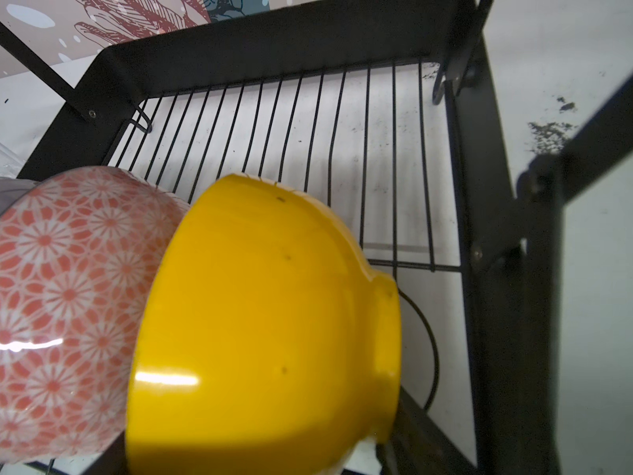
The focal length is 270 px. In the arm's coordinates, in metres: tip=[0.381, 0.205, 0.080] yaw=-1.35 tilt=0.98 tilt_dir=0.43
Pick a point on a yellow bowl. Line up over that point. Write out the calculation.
Yellow bowl: at (221, 365)
Where the gripper would land: (279, 385)
Offset right in the image ≈ -0.001 m
Offset up in the image ≈ 0.005 m
Image right, in the arm's axes = (cos(yaw), sin(yaw)) = (cos(-1.35), sin(-1.35)) = (0.219, -0.976)
Image up, in the arm's axes = (-sin(yaw), cos(yaw)) = (0.976, 0.219)
Move = offset right * image right + offset up * image up = -0.001 * (0.219, -0.976) + 0.005 * (0.976, 0.219) = (0.005, 0.002) m
Goal = tip + move = (0.381, 0.205) + (0.005, 0.002) = (0.386, 0.207) m
Distance to move = sqrt(0.005^2 + 0.002^2) = 0.005 m
Lined up already (within 0.02 m)? 0.005 < 0.02, so yes
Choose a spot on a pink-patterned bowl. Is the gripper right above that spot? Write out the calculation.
Pink-patterned bowl: at (34, 343)
Where the gripper would land: (279, 385)
Offset right in the image ≈ -0.058 m
Offset up in the image ≈ 0.011 m
Image right, in the arm's axes = (cos(yaw), sin(yaw)) = (cos(-1.35), sin(-1.35)) = (0.219, -0.976)
Image up, in the arm's axes = (-sin(yaw), cos(yaw)) = (0.976, 0.219)
Move = offset right * image right + offset up * image up = -0.058 * (0.219, -0.976) + 0.011 * (0.976, 0.219) = (-0.002, 0.059) m
Goal = tip + move = (0.381, 0.205) + (-0.002, 0.059) = (0.379, 0.264) m
Distance to move = sqrt((-0.002)^2 + 0.059^2) = 0.059 m
Lined up (within 0.02 m)? 0.059 >= 0.02, so no
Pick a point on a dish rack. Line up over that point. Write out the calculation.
Dish rack: at (295, 94)
Where the gripper would land: (279, 385)
Offset right in the image ≈ 0.001 m
Offset up in the image ≈ 0.208 m
Image right, in the arm's axes = (cos(yaw), sin(yaw)) = (cos(-1.35), sin(-1.35)) = (0.219, -0.976)
Image up, in the arm's axes = (-sin(yaw), cos(yaw)) = (0.976, 0.219)
Move = offset right * image right + offset up * image up = 0.001 * (0.219, -0.976) + 0.208 * (0.976, 0.219) = (0.203, 0.045) m
Goal = tip + move = (0.381, 0.205) + (0.203, 0.045) = (0.584, 0.250) m
Distance to move = sqrt(0.203^2 + 0.045^2) = 0.208 m
Lined up already (within 0.02 m)? 0.208 >= 0.02, so no
